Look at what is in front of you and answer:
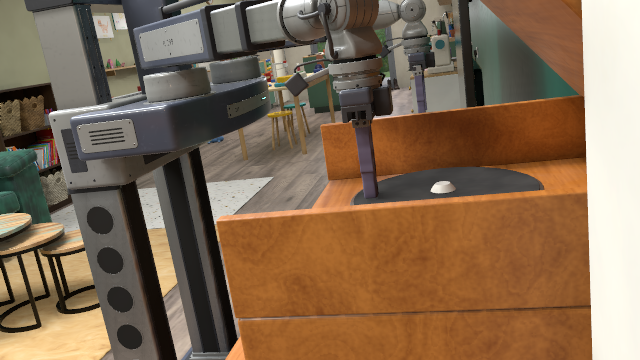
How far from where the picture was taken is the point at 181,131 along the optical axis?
107.0 centimetres

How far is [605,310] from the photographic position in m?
0.340

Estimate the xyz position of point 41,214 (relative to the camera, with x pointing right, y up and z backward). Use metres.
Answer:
(-1.994, -0.247, -4.030)

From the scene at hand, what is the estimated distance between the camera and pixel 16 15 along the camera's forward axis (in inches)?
205.00

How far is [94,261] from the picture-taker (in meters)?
1.272

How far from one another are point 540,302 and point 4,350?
2682mm

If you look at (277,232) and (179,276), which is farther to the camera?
(179,276)

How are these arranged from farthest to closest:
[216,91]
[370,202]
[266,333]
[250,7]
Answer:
[216,91] → [250,7] → [370,202] → [266,333]

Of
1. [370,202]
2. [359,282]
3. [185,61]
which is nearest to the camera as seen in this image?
[359,282]

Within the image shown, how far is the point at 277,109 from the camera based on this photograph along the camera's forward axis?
10309 mm

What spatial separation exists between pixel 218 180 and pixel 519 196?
4.965m

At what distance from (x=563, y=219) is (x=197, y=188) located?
1.261 metres

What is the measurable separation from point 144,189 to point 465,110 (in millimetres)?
4827

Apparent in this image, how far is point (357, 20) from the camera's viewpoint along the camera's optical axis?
2.257 ft

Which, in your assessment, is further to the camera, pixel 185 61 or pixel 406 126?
pixel 185 61

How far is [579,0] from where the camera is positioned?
1.224 ft

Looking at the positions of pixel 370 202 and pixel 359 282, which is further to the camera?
pixel 370 202

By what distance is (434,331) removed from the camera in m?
0.474

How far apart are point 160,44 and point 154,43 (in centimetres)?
2.8

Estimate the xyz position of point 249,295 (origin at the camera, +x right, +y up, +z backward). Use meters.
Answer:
(-0.063, -0.103, -0.500)

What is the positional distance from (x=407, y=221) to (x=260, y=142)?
6639mm

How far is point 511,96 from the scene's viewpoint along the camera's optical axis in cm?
220.3

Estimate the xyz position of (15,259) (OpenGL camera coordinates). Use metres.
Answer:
(-2.048, -0.535, -3.787)
